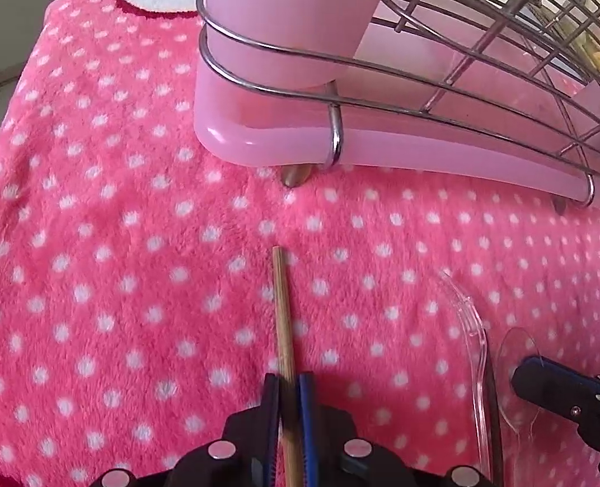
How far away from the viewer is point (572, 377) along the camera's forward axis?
0.115 m

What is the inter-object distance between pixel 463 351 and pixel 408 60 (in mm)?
139

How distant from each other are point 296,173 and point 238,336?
2.91 inches

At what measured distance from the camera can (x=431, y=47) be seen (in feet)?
0.499

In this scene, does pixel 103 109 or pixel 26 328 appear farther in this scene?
pixel 103 109

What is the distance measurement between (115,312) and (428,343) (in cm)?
12.9

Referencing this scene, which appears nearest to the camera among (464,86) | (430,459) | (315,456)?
(315,456)

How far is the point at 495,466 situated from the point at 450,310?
3.31 inches

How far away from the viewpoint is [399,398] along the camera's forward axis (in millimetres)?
126

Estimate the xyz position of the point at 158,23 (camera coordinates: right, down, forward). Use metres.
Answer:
(-0.082, -0.137, 0.164)

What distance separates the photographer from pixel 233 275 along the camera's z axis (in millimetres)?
130

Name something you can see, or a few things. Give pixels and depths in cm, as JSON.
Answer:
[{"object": "wooden chopstick", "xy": [286, 310], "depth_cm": 12.8}, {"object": "pink tray", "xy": [406, 142], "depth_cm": 12.9}, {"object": "pink dotted towel", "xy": [115, 254], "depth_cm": 12.2}, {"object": "fork", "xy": [470, 326], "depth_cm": 14.5}]

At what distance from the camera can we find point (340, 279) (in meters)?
0.138

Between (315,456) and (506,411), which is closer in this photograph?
(315,456)

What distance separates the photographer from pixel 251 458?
0.234ft

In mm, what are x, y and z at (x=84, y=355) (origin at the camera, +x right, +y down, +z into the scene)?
(-80, 39, 105)

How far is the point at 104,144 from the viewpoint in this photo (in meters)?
0.135

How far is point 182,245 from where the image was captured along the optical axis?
0.129 m
